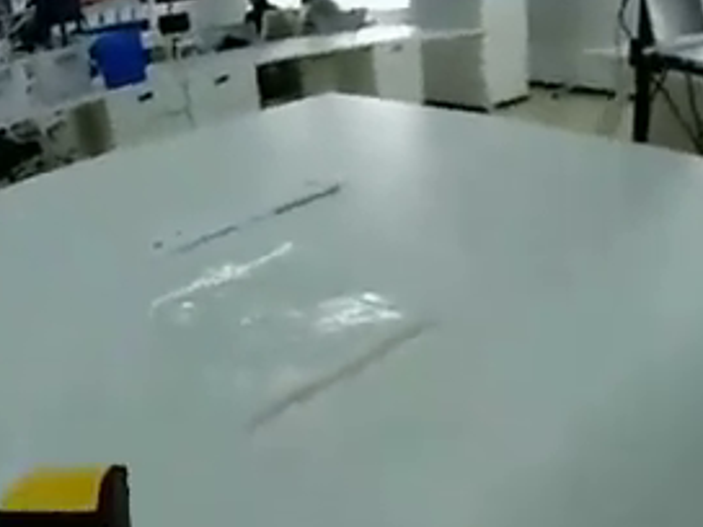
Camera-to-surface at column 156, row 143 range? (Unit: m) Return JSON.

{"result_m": 0.990}

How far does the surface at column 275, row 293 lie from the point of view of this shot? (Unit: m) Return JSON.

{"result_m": 0.480}

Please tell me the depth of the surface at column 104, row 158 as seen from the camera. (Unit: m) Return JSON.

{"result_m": 0.951}

